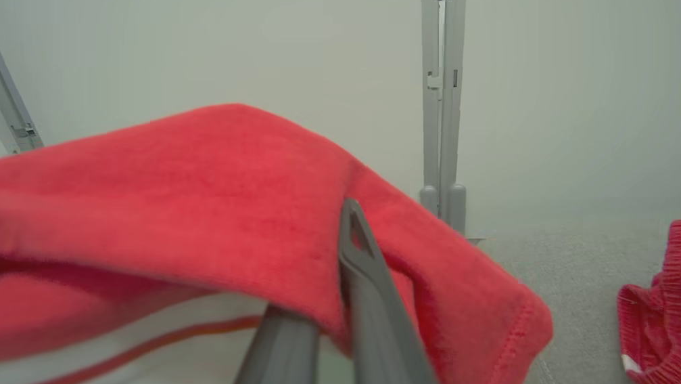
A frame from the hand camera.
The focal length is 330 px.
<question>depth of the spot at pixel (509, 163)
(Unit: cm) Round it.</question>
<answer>I'd say 77 cm.</answer>
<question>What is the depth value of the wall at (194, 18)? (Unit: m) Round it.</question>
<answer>Approximately 0.65 m.</answer>
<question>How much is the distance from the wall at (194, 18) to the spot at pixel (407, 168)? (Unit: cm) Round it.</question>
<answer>About 57 cm apart.</answer>
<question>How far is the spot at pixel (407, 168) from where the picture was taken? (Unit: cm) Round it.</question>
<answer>Estimated at 79 cm.</answer>
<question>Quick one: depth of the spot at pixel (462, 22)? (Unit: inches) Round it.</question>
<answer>Roughly 25 in.</answer>
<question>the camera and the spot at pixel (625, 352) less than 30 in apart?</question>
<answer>yes</answer>
